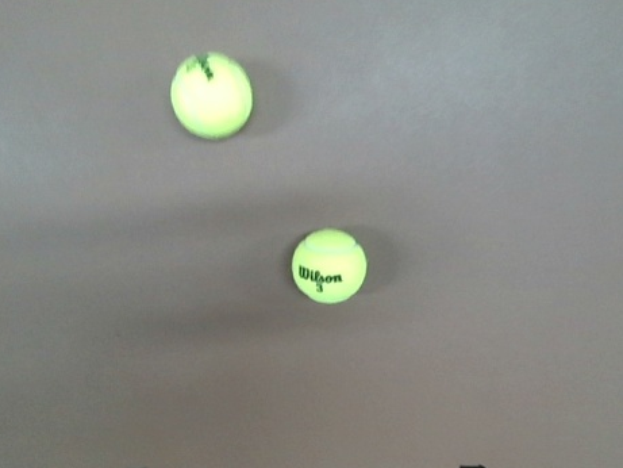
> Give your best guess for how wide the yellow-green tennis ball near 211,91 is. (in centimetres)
6.7
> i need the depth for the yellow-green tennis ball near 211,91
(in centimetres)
42.1
